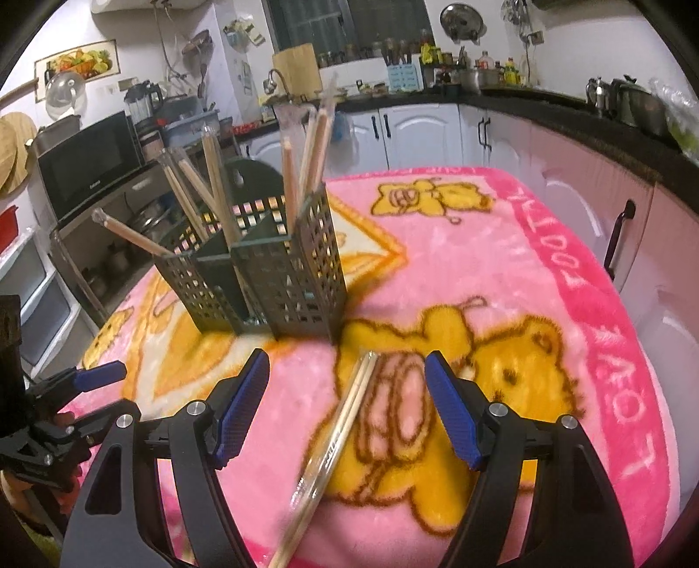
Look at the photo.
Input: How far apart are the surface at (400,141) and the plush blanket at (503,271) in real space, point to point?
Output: 122 cm.
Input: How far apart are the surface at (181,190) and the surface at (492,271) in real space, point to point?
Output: 36 cm.
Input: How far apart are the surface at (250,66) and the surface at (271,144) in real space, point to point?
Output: 91 cm.
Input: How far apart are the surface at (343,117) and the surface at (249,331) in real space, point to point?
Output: 127 cm.
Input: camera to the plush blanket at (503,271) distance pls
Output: 26 cm.
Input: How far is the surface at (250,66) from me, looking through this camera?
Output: 142 cm.
